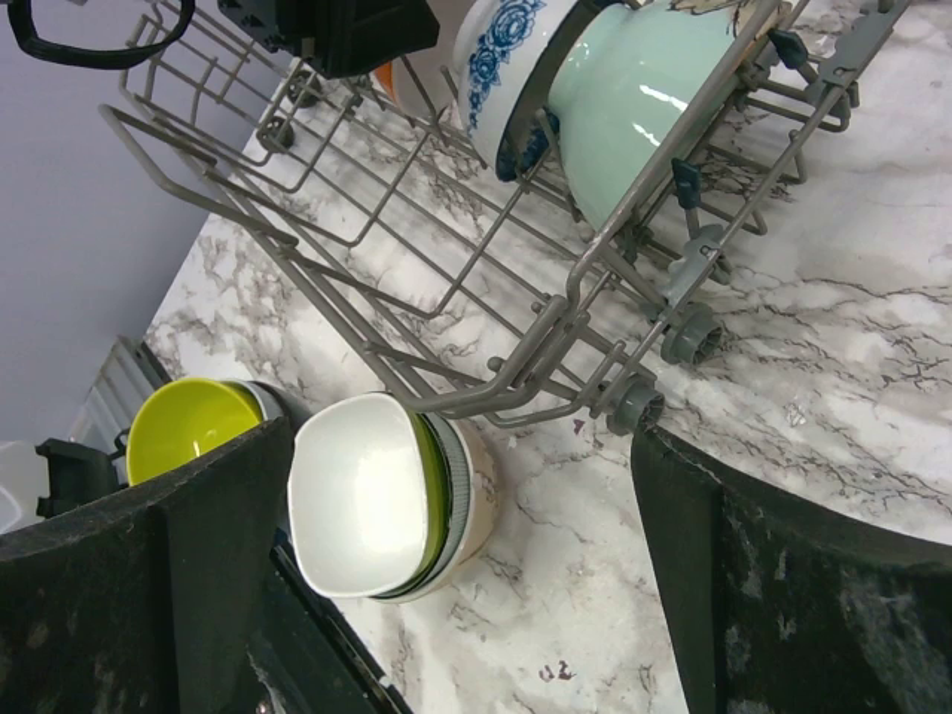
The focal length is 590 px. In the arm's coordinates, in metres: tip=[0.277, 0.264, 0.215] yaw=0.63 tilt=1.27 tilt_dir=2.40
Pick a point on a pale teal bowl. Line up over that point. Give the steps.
Pale teal bowl: at (640, 104)
Going straight down, the gripper lands at: (675, 502)
Error right in the picture ≈ 0.041 m, after correcting for the viewing angle (in raw pixels, the point is left of the landing spot)
Error up in the picture ≈ 0.139 m
Picture right, in the arm's axes = (cos(yaw), sin(yaw)) = (cos(0.63), sin(0.63)) = (0.808, 0.589)
Picture up, in the arm's axes = (-sin(yaw), cos(yaw)) = (-0.589, 0.808)
Move = error right × picture right + error up × picture up = 0.041 × (0.808, 0.589) + 0.139 × (-0.589, 0.808) = (-0.049, 0.136) m
New position = tip + move = (0.277, 0.264) + (-0.049, 0.136) = (0.228, 0.400) m
Distance to move = √((-0.049)² + 0.136²) = 0.145 m
Lined up already (within 0.02 m)? 0.145 ≥ 0.02, so no
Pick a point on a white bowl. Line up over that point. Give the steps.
White bowl: at (357, 499)
Going straight down, the gripper lands at: (675, 502)
Error right in the picture ≈ -0.173 m
Error up in the picture ≈ 0.009 m
Picture right, in the arm's axes = (cos(yaw), sin(yaw)) = (cos(0.63), sin(0.63)) = (0.808, 0.589)
Picture up, in the arm's axes = (-sin(yaw), cos(yaw)) = (-0.589, 0.808)
Move = error right × picture right + error up × picture up = -0.173 × (0.808, 0.589) + 0.009 × (-0.589, 0.808) = (-0.145, -0.095) m
New position = tip + move = (0.277, 0.264) + (-0.145, -0.095) = (0.132, 0.169) m
Distance to move = √((-0.145)² + (-0.095)²) = 0.173 m
Lined up already (within 0.02 m)? 0.173 ≥ 0.02, so no
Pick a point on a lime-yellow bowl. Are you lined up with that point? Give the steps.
Lime-yellow bowl: at (186, 424)
Going straight down, the gripper lands at: (675, 502)
Error right in the picture ≈ -0.318 m
Error up in the picture ≈ 0.068 m
Picture right, in the arm's axes = (cos(yaw), sin(yaw)) = (cos(0.63), sin(0.63)) = (0.808, 0.589)
Picture up, in the arm's axes = (-sin(yaw), cos(yaw)) = (-0.589, 0.808)
Move = error right × picture right + error up × picture up = -0.318 × (0.808, 0.589) + 0.068 × (-0.589, 0.808) = (-0.297, -0.132) m
New position = tip + move = (0.277, 0.264) + (-0.297, -0.132) = (-0.020, 0.132) m
Distance to move = √((-0.297)² + (-0.132)²) = 0.325 m
Lined up (within 0.02 m)? 0.325 ≥ 0.02, so no
